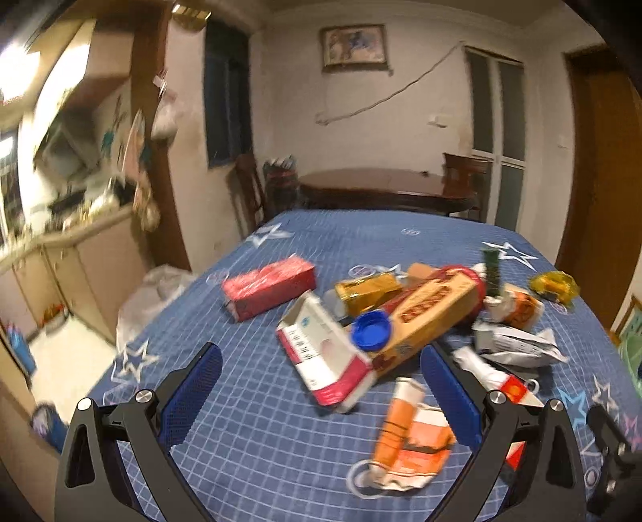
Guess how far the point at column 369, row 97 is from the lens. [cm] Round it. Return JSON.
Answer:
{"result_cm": 177}
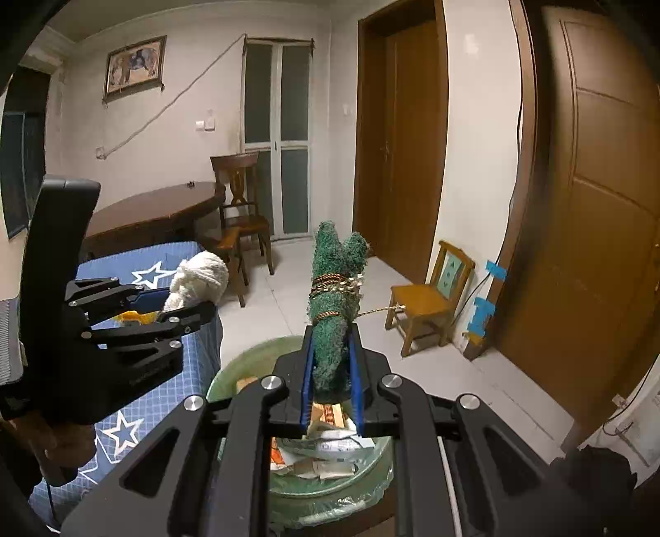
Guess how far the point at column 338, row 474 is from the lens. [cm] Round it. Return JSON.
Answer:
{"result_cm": 26}
